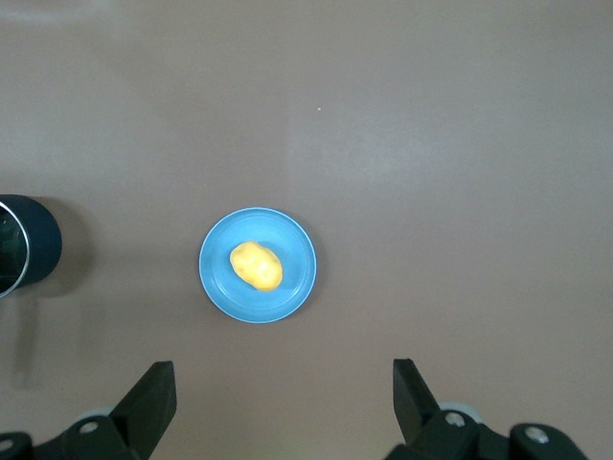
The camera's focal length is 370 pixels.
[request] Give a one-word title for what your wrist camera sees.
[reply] Tabletop
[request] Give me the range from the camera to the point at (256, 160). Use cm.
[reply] 62.4 cm
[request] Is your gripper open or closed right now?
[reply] My gripper is open.
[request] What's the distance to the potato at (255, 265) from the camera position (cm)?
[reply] 58.9 cm
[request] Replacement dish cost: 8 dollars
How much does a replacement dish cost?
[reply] A replacement dish costs 8 dollars.
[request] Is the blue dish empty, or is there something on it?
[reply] It isn't empty; there is a yellow item on it.
